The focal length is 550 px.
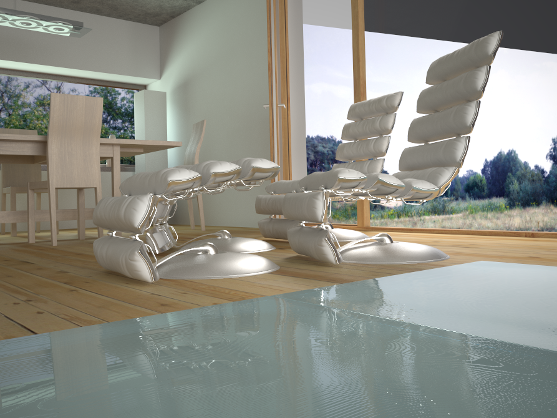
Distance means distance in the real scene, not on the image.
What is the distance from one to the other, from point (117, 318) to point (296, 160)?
409 cm

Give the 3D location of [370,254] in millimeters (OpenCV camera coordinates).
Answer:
(382, 190, 2315)

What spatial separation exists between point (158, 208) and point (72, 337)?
170 cm

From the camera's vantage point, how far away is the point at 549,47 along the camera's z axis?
3.27 meters

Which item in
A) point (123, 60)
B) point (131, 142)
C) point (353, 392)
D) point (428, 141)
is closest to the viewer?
point (353, 392)

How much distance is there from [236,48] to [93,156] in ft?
7.31

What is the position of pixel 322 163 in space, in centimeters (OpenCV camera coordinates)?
(158, -164, 1967)

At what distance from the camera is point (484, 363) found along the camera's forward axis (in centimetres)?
91

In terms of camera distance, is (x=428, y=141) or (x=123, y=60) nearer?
(x=428, y=141)

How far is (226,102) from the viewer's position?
5.68 m

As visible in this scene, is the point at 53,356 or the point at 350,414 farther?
the point at 53,356

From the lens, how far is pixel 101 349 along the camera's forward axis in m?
1.05

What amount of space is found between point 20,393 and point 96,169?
10.7 feet

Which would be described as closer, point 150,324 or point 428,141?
point 150,324

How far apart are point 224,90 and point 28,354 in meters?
4.91

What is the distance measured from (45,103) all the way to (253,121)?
2.69 meters

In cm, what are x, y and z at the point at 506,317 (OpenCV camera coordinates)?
(51, 24, 124)

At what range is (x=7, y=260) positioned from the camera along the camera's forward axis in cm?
279

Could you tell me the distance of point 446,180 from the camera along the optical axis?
7.46 feet

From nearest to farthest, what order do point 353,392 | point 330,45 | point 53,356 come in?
point 353,392
point 53,356
point 330,45

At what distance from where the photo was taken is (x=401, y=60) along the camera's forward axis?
4115mm

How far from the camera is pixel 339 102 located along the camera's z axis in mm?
19931

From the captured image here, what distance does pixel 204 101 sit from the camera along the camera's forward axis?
6020mm
